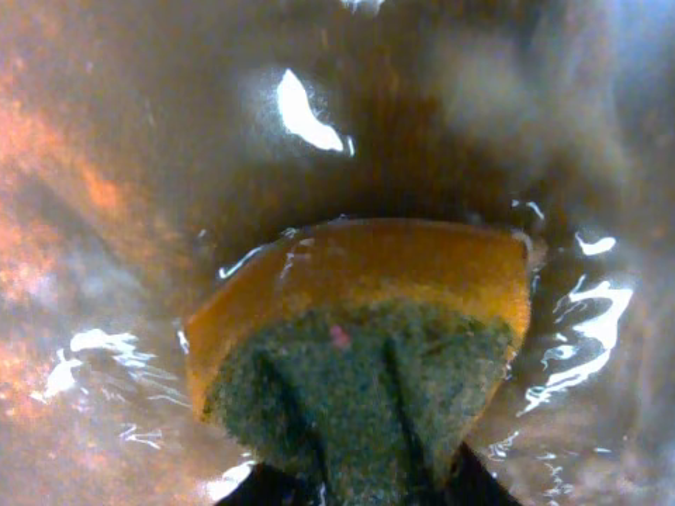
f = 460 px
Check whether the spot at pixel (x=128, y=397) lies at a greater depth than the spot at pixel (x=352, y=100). yep
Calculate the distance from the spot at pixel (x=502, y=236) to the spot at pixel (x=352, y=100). 3.2 cm
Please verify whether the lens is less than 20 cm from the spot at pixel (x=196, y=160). yep
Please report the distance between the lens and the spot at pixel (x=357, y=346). 6.7 cm
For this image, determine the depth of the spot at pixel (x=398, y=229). 7.2 cm
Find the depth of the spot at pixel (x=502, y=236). 7.3 cm
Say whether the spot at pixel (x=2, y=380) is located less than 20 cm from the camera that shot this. yep
